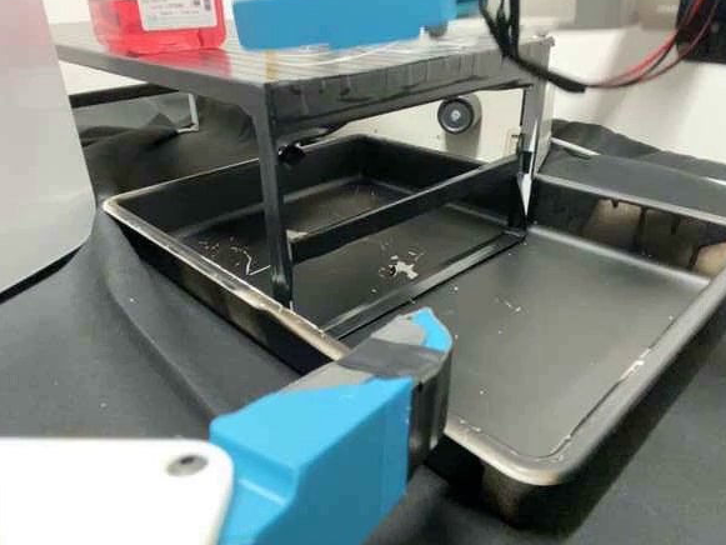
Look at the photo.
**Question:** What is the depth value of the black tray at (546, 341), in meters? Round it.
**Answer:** Roughly 0.32 m

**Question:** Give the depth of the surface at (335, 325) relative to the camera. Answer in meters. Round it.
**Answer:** Roughly 0.32 m

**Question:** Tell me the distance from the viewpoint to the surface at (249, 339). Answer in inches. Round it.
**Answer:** Roughly 13 in

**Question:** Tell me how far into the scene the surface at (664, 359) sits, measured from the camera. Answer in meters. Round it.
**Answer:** Roughly 0.24 m

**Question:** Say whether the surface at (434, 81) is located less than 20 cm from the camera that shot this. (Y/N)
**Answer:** N

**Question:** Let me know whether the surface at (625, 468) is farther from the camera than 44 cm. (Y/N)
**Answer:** N

